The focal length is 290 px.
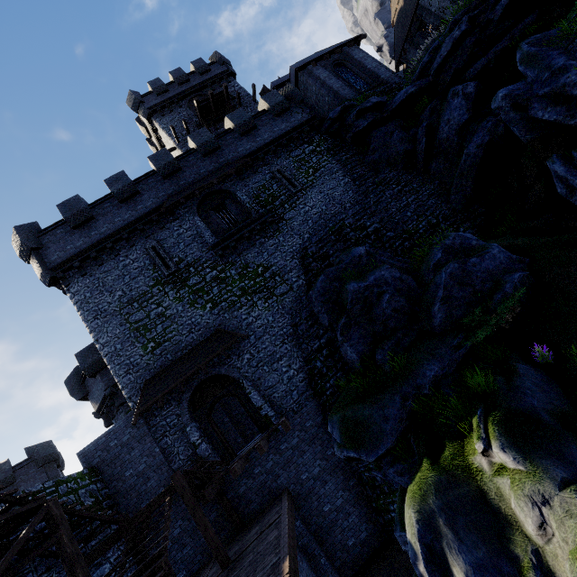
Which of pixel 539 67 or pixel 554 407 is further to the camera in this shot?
pixel 539 67

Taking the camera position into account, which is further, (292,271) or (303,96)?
(303,96)

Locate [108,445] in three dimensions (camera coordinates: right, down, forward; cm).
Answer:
(-822, 719, 1319)

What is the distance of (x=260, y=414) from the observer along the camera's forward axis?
14.6 metres

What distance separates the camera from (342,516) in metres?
12.3

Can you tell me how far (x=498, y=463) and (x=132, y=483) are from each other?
1391 cm

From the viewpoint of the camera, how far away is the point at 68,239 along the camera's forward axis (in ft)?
55.0

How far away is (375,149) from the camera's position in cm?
1916

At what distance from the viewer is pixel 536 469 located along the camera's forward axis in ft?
19.4

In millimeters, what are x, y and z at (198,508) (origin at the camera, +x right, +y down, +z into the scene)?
(-3012, 7402, 9688)

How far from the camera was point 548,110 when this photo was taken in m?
11.4

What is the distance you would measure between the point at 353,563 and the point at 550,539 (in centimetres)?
932

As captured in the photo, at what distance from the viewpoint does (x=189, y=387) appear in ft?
46.4

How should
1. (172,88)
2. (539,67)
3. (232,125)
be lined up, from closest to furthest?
(539,67) < (232,125) < (172,88)

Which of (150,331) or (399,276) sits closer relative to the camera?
(399,276)

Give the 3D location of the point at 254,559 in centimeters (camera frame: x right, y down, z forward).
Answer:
(-98, 788, 839)

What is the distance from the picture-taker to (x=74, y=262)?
1630cm

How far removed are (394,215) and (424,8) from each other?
20.6 metres

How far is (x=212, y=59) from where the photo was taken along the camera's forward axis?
31406 mm

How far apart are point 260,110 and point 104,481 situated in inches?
956

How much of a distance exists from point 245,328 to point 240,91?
2730 cm

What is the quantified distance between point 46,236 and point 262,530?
1872 centimetres

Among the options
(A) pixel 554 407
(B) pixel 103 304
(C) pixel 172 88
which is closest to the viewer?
(A) pixel 554 407
